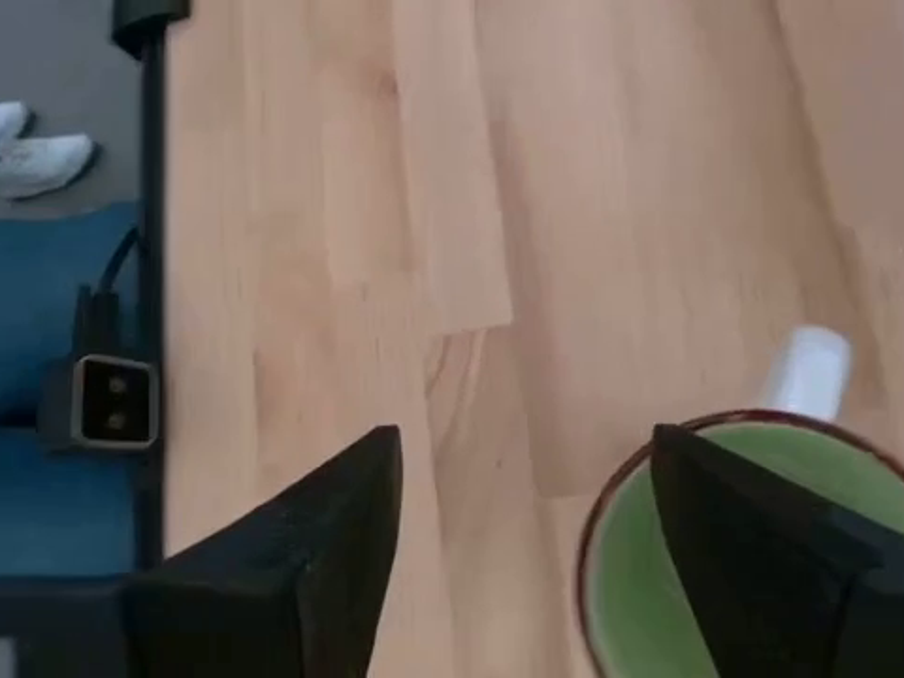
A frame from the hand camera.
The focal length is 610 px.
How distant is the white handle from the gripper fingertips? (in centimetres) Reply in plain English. Distance from the fingertips to the white handle: 17.8 centimeters.
